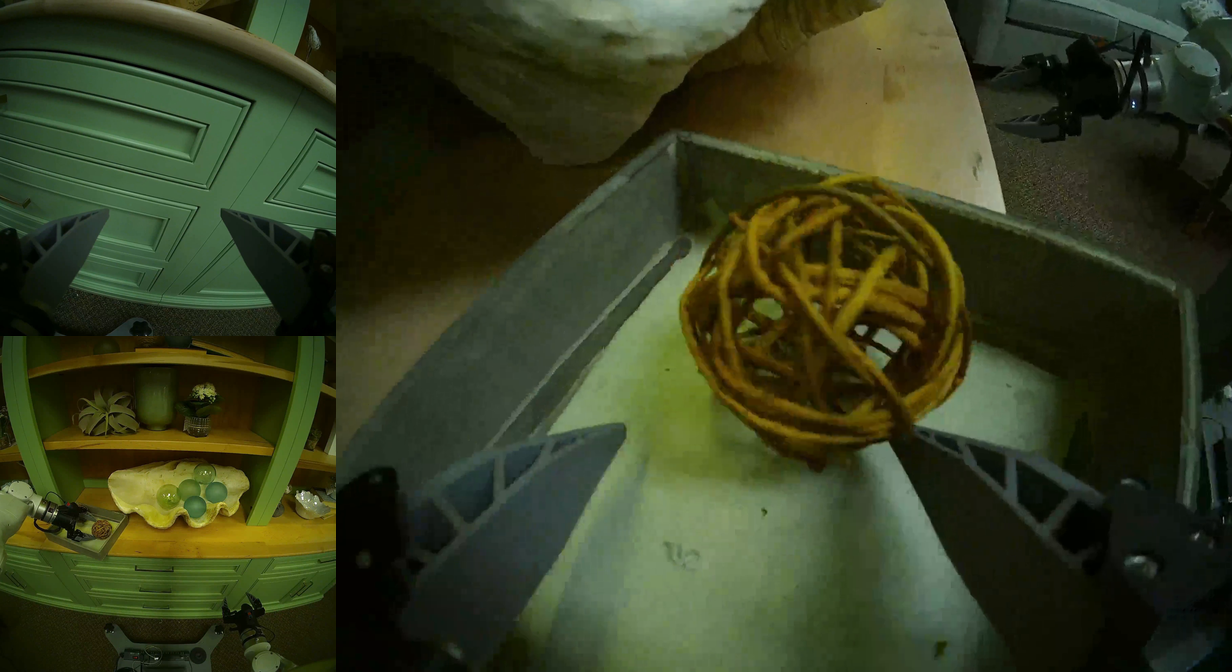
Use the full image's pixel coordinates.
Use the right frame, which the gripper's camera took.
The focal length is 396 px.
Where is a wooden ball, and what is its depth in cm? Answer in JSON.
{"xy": [825, 321], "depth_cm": 8.5}
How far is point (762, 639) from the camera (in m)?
0.102
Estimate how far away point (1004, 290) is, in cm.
13.5
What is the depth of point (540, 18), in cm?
9.8
